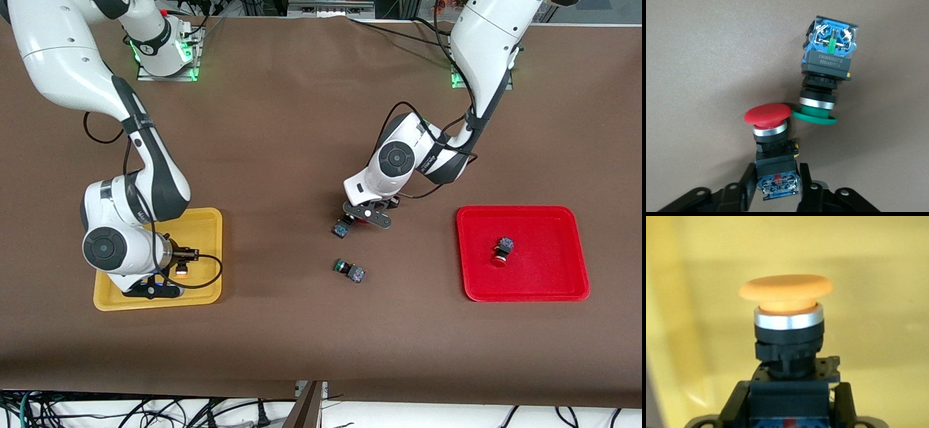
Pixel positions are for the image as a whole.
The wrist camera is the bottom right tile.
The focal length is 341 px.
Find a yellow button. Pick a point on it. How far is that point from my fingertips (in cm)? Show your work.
Where the fingertips would meet: pixel (795, 401), depth ≈ 16.4 cm
Yellow button: pixel (787, 292), depth ≈ 14.0 cm
Ahead = object depth - fingertip depth = 14.0 - 16.4 = -2.4 cm
Right of the fingertips ≈ -0.2 cm
Down from the fingertips ≈ -5.4 cm
Total distance = √(ahead² + right² + down²) = √((-2.4)² + (-0.2)² + (-5.4)²) = 5.9 cm
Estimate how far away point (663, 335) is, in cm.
19.7
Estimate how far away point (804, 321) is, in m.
0.140
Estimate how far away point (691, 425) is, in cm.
12.1
